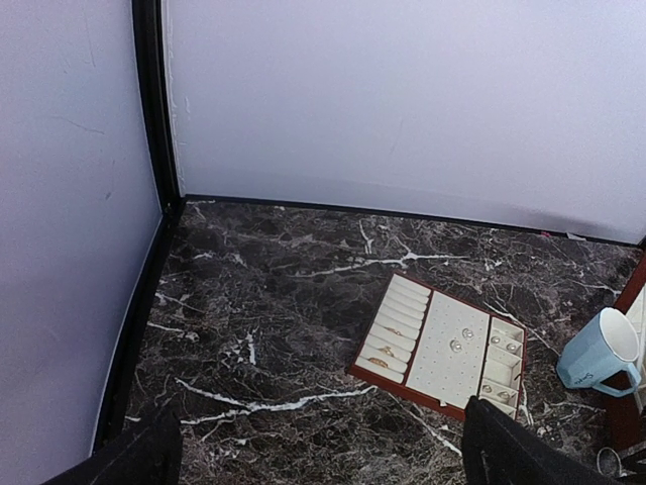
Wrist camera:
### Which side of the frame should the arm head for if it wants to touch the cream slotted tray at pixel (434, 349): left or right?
right

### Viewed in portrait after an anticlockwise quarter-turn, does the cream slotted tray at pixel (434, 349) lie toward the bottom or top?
top

